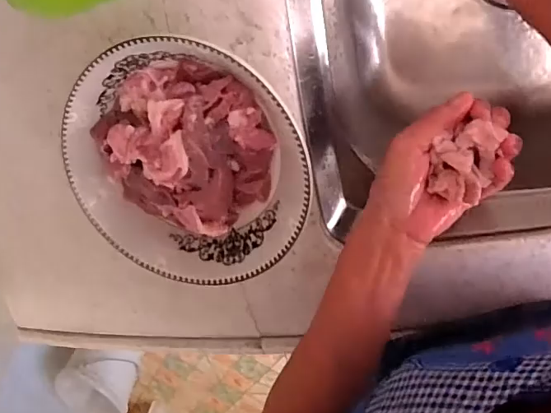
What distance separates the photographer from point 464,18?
0.486 m

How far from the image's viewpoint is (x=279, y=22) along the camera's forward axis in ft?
1.045

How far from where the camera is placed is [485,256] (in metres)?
0.383

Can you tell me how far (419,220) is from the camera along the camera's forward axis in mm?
343

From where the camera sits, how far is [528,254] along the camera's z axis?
0.373 meters
